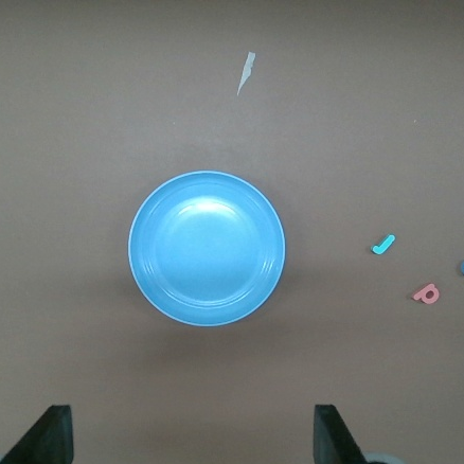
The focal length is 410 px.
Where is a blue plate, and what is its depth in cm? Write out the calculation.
Pixel: (207, 246)
Endpoints: (128, 248), (284, 248)
Span in pixels = 284 - 128 = 156 px
Real span ≈ 19.7 cm
Distance = focal length · real span / span in pixels = 410 · 19.7 / 156 = 51.8 cm
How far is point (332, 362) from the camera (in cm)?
56.8
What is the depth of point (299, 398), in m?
0.575
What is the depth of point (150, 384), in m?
0.570
